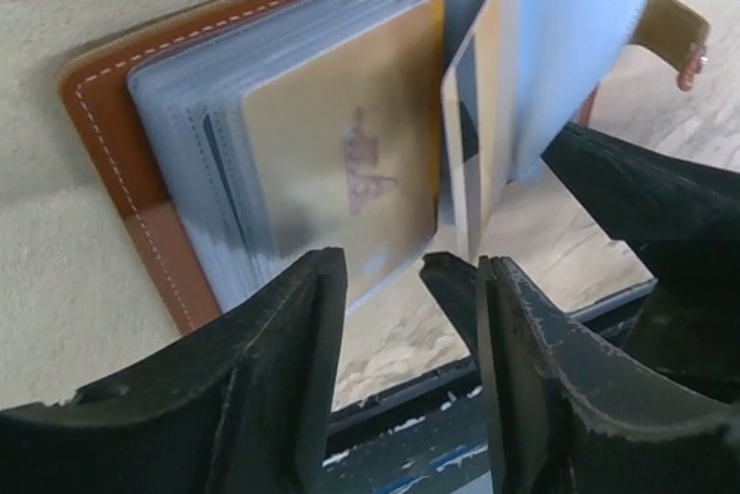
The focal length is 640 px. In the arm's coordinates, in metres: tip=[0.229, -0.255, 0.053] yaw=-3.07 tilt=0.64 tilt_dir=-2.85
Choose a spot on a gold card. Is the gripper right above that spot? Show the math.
Gold card: pixel (343, 115)
Spot straight below the gripper: (358, 204)
Offset right in the picture: about -0.002 m
Offset up in the picture: about 0.029 m
Picture right, in the arm's axes = (cos(yaw), sin(yaw)) = (cos(-3.07), sin(-3.07)) = (-0.997, -0.072)
Picture up, in the arm's axes = (-sin(yaw), cos(yaw)) = (0.072, -0.997)
Move = offset right * picture right + offset up * picture up = -0.002 * (-0.997, -0.072) + 0.029 * (0.072, -0.997) = (0.004, -0.029) m
New position = tip + move = (0.229, -0.255) + (0.004, -0.029) = (0.233, -0.284) m
Distance to move = sqrt(0.004^2 + (-0.029)^2) = 0.029 m
Lined up (within 0.02 m)? 0.029 >= 0.02, so no
